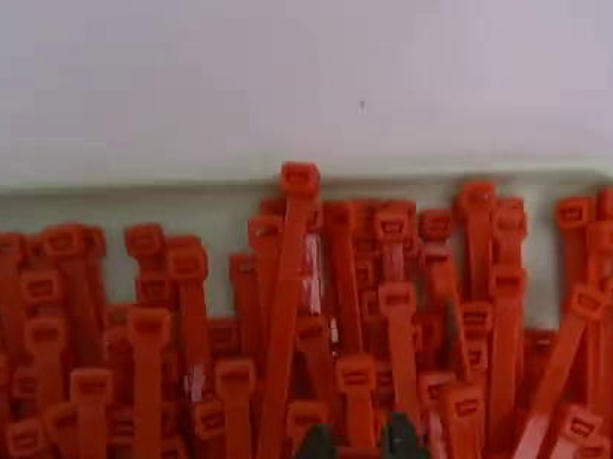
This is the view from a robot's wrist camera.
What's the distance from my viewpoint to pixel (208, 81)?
173 millimetres
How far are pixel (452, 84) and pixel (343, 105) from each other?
35 millimetres
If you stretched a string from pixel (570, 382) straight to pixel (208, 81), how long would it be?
132 millimetres
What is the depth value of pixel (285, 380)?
140 millimetres
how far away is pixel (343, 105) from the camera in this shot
174 millimetres
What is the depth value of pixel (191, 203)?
159 millimetres
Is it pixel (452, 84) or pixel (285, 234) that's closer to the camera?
Pixel (285, 234)
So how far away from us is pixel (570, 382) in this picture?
151 millimetres
